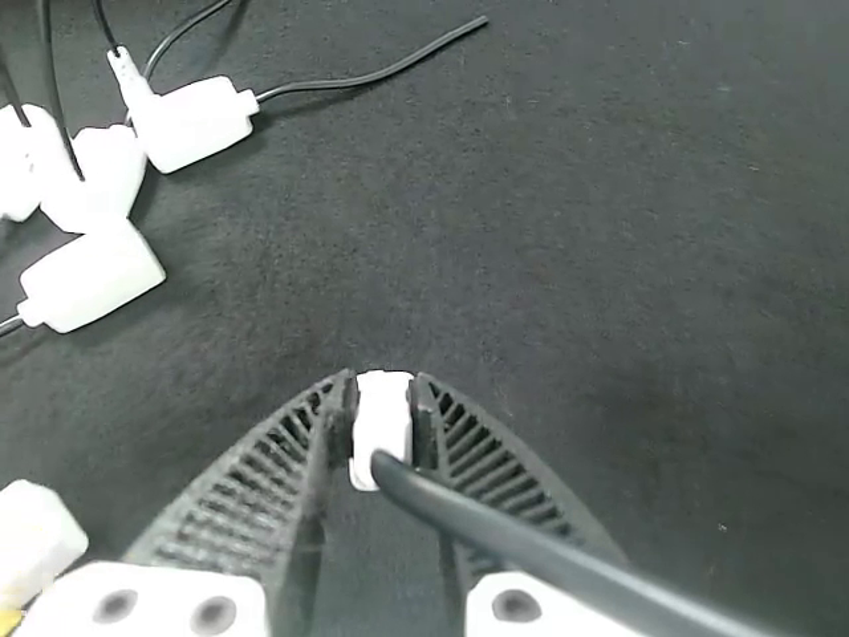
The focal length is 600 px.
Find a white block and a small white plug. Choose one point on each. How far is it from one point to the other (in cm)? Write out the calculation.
White block: pixel (43, 538), depth ≈ 19.7 cm
Small white plug: pixel (187, 125), depth ≈ 28.1 cm
Difference across the image ≈ 16.1 cm
Depth difference = 28.1 - 19.7 = 8.4 cm
Distance = √(difference across the image² + depth difference²) = √(16.1² + 8.4²) = 18.2 cm
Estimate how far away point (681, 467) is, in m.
0.214
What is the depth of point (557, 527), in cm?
8.7
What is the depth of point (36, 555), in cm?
19.6
